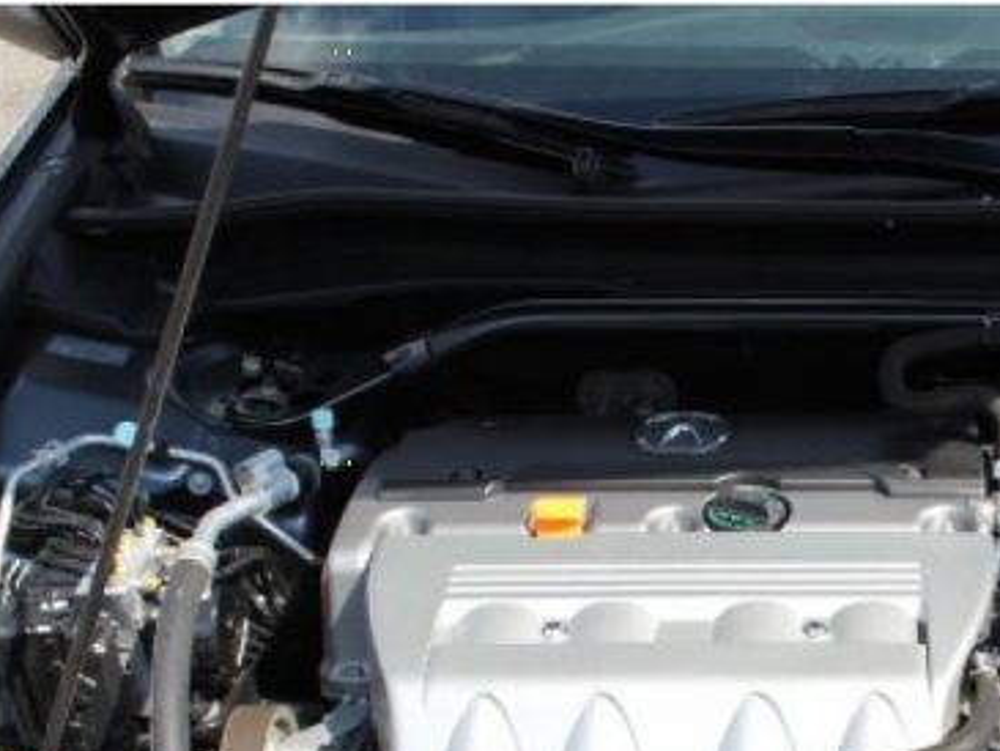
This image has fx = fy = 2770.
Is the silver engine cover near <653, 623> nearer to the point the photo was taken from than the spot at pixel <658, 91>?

Yes

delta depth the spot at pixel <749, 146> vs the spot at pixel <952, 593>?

0.44 m

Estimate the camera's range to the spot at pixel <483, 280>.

2.30 m

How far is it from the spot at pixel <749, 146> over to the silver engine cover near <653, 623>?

0.63 m

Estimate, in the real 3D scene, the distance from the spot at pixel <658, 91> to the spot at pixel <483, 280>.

0.30 m

